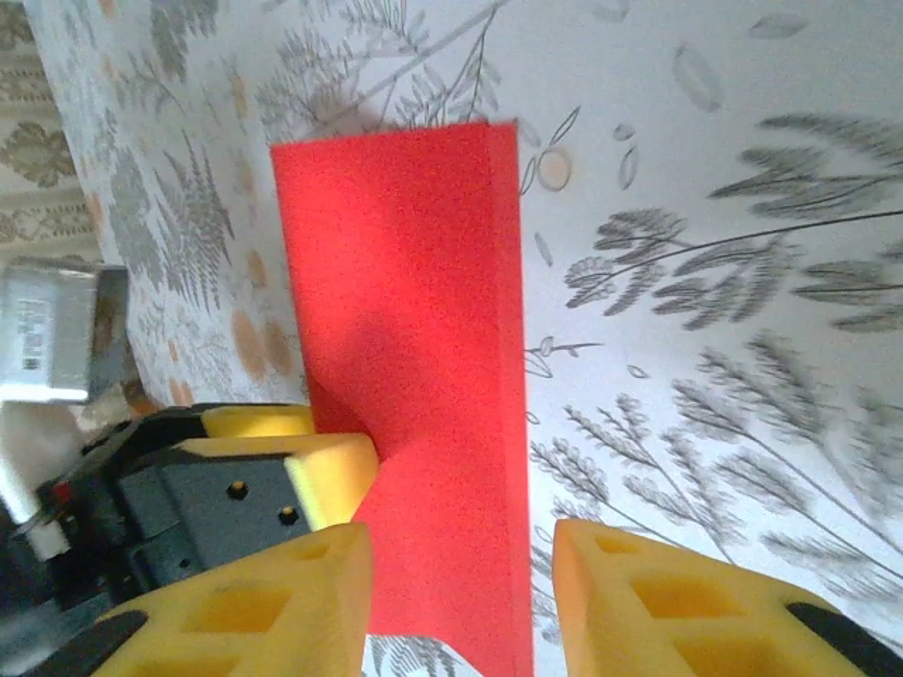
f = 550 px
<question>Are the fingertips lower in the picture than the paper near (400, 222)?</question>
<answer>yes</answer>
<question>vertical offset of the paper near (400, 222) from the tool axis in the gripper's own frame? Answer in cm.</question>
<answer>up: 3.4 cm</answer>
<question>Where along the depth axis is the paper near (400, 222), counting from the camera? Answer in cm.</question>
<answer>16.3 cm</answer>
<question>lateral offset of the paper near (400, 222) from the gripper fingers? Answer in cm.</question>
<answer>left: 1.7 cm</answer>
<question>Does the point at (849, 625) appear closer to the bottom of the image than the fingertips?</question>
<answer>yes</answer>
